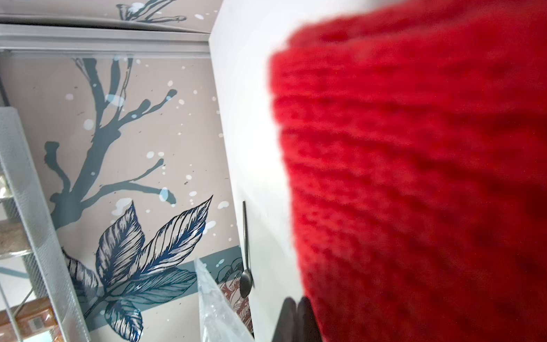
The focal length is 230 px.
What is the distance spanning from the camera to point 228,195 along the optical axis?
1.998 ft

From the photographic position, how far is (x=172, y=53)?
509mm

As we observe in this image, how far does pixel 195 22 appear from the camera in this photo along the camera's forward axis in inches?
17.79

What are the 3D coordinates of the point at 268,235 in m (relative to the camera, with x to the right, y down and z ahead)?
(-0.005, 0.078, 0.307)

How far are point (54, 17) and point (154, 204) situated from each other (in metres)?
0.346

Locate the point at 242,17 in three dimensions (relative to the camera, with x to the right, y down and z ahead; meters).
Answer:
(-0.032, -0.152, 0.256)

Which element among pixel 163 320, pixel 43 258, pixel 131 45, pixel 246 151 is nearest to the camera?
pixel 246 151

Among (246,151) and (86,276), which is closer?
(246,151)

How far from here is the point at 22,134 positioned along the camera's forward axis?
0.421 meters

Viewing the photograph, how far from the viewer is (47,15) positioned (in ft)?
1.366

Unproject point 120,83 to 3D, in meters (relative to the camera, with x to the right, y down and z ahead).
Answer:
(-0.300, -0.161, 0.493)

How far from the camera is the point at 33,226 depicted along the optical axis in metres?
0.405

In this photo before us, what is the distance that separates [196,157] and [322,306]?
52.7 cm

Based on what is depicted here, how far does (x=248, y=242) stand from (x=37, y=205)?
0.352 m

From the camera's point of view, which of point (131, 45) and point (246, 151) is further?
point (131, 45)

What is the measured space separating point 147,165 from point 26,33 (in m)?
0.260

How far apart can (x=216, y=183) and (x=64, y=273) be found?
314mm

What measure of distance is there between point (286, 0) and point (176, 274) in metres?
0.604

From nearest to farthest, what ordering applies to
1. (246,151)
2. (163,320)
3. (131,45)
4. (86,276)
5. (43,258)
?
(246,151) → (43,258) → (131,45) → (86,276) → (163,320)

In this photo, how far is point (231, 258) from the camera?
25.06 inches

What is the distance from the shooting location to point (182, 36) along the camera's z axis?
0.490 m

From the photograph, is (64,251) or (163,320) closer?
(64,251)

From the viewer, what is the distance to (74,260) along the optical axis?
1.694ft
